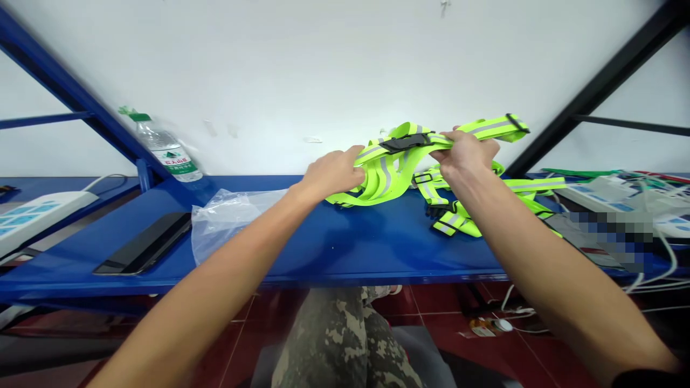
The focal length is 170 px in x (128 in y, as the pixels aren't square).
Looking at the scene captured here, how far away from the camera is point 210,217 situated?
0.345 m

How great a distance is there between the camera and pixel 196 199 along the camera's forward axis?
1.821ft

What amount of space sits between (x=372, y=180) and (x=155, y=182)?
0.678 m

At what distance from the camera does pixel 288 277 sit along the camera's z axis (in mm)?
394

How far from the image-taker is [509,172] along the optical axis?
0.585m

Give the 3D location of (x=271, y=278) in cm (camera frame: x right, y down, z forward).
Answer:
(-17.0, 25.8, 39.5)

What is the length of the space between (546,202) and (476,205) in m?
0.479

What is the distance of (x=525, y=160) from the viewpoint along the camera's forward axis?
530 millimetres

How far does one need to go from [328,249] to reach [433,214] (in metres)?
0.279

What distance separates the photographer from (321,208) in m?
0.463

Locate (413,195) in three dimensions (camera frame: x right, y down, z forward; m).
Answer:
(0.217, 0.003, 0.530)

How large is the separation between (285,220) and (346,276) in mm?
312

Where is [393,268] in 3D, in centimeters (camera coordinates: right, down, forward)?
(12.1, 24.3, 41.9)

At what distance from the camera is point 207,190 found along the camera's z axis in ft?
1.800

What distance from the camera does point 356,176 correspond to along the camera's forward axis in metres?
0.255

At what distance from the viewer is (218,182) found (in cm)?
55.1

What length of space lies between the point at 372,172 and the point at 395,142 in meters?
0.079

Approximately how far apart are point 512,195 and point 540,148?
0.510m
